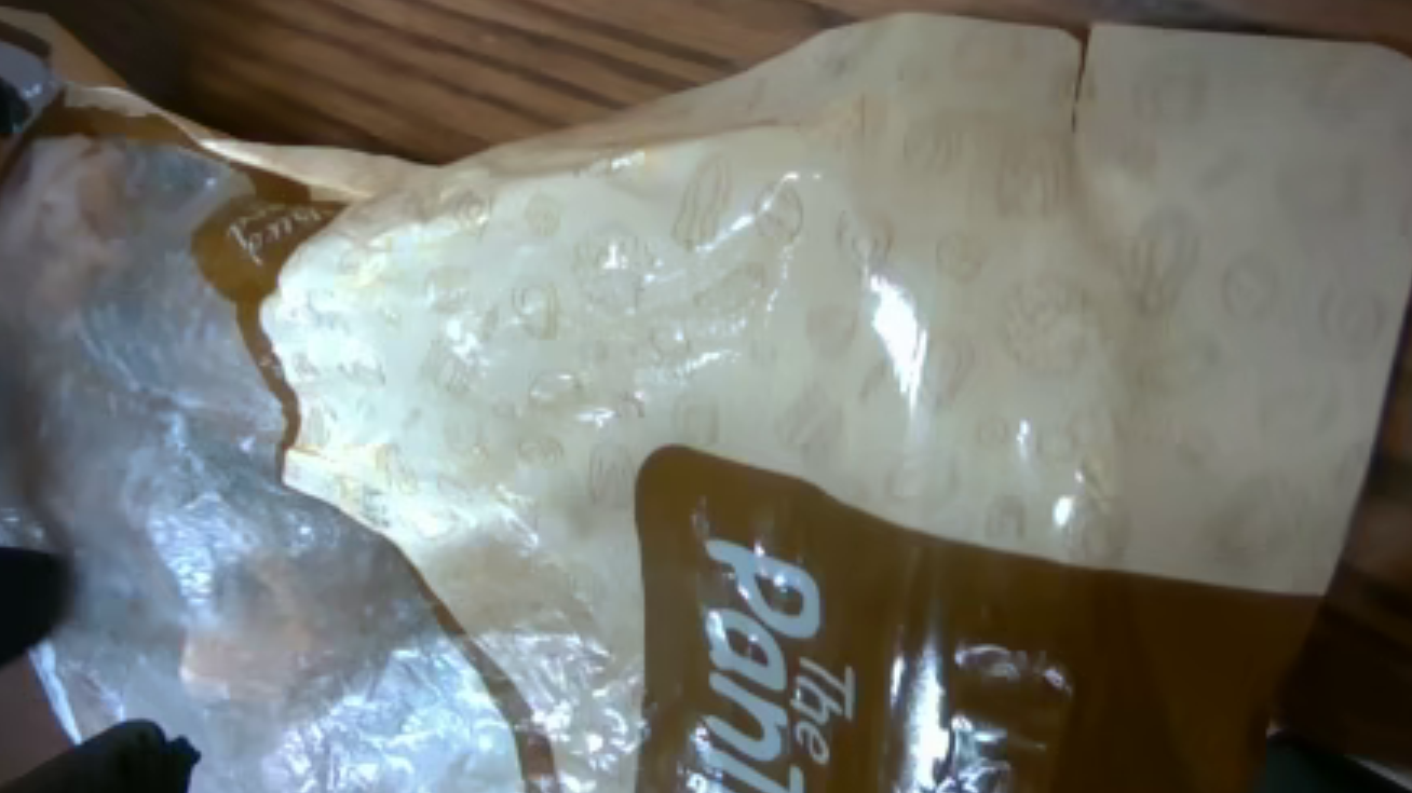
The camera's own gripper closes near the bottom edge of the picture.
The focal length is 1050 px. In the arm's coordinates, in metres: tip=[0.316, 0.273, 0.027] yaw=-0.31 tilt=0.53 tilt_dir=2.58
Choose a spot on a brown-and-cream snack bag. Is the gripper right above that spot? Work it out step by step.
Brown-and-cream snack bag: at (837, 383)
Spot straight below the gripper: (801, 713)
Gap right in the picture ~ 0.001 m
Gap up in the picture ~ 0.034 m
Picture right, in the arm's axes = (cos(yaw), sin(yaw)) = (cos(-0.31), sin(-0.31)) = (0.952, -0.305)
Picture up, in the arm's axes = (-sin(yaw), cos(yaw)) = (0.305, 0.952)
Move = gap right * picture right + gap up * picture up = 0.001 * (0.952, -0.305) + 0.034 * (0.305, 0.952) = (0.011, 0.032) m
Goal = tip + move = (0.316, 0.273) + (0.011, 0.032) = (0.327, 0.305) m
Distance to move = sqrt(0.011**2 + 0.032**2) = 0.034 m
Lined up (within 0.02 m)? 0.034 >= 0.02, so no
